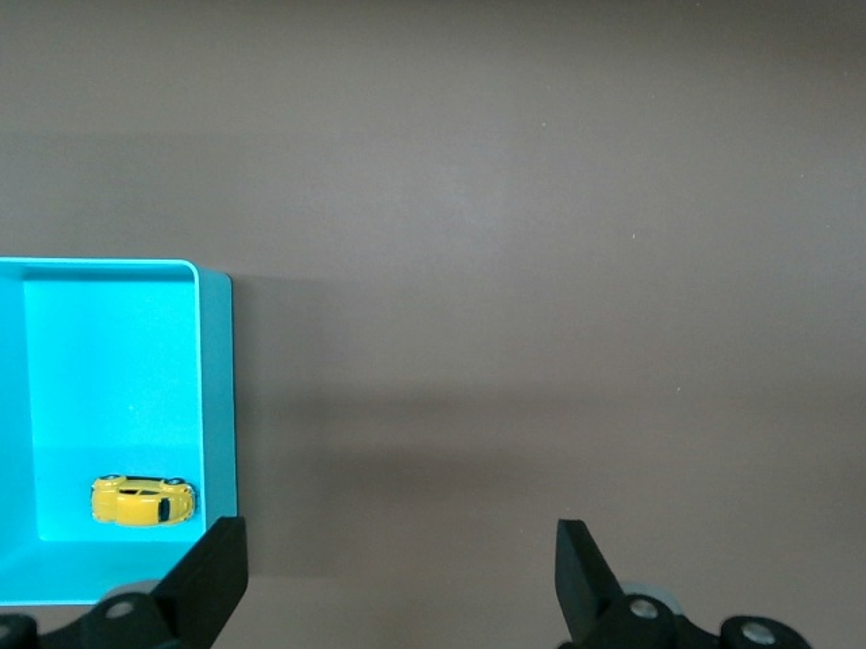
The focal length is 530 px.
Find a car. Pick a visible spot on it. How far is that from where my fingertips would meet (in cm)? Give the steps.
Where the fingertips would meet: pixel (404, 528), depth ≈ 16.4 cm
Car: pixel (142, 500), depth ≈ 53.9 cm
Ahead = object depth - fingertip depth = 53.9 - 16.4 = 37.5 cm
Right of the fingertips ≈ -29.5 cm
Down from the fingertips ≈ 11.5 cm
Straight-line distance = sqrt(ahead^2 + right^2 + down^2) = sqrt(37.5^2 + (-29.5)^2 + 11.5^2) = 49.1 cm
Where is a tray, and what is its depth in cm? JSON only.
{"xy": [217, 392], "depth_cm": 51.3}
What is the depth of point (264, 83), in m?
0.54
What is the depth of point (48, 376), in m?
0.57
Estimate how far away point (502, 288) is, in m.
0.57
